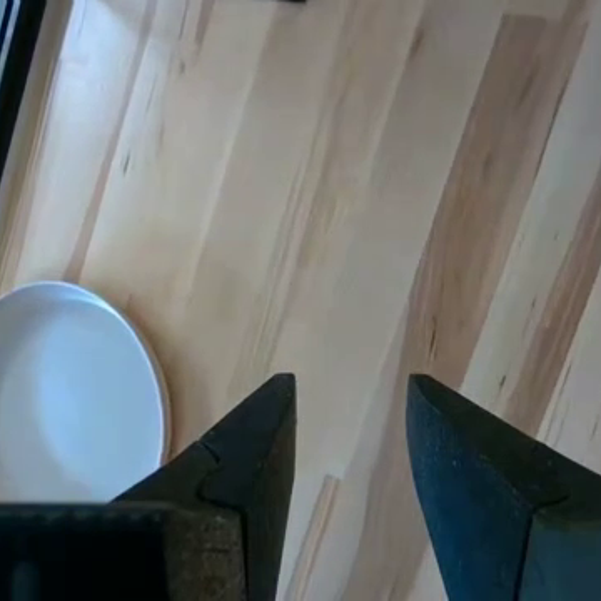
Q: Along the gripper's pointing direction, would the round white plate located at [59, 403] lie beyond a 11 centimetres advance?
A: Yep
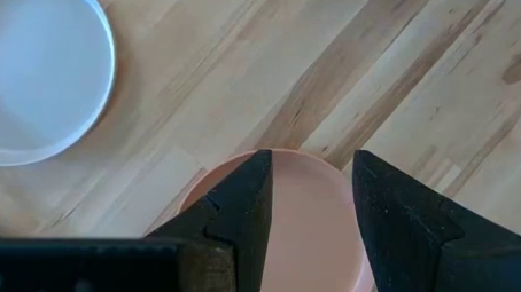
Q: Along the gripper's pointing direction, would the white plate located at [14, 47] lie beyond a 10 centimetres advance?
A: Yep
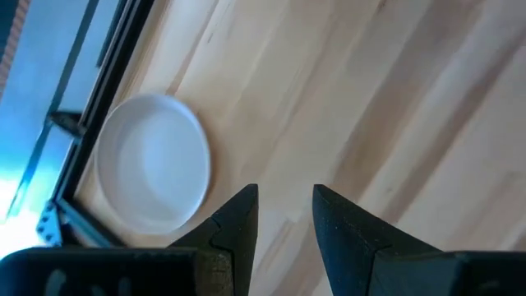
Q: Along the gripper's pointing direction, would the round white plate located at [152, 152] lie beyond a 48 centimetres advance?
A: Nope
